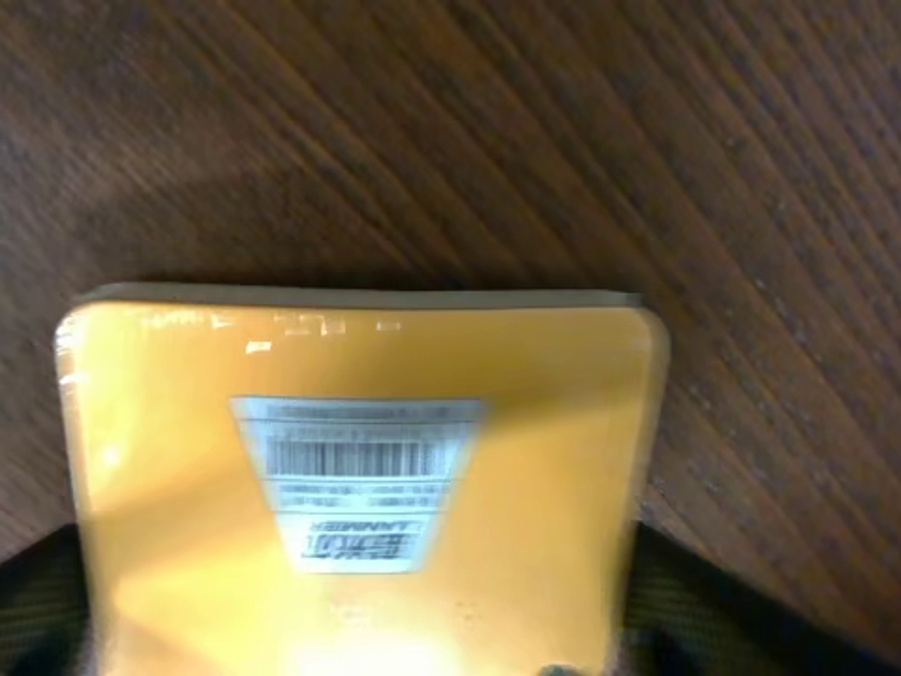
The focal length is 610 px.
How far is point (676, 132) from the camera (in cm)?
8.8
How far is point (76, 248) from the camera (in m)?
0.09
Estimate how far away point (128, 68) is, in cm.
8.2
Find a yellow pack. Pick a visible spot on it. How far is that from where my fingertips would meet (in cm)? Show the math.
Where the fingertips would meet: at (354, 555), depth ≈ 9.5 cm
Yellow pack: at (357, 453), depth ≈ 8.1 cm
Ahead = object depth − fingertip depth = 8.1 − 9.5 = -1.4 cm
Right of the fingertips ≈ 0.1 cm
Down from the fingertips ≈ -1.8 cm
Total distance = √(ahead² + right² + down²) = √((-1.4)² + 0.1² + (-1.8)²) = 2.3 cm
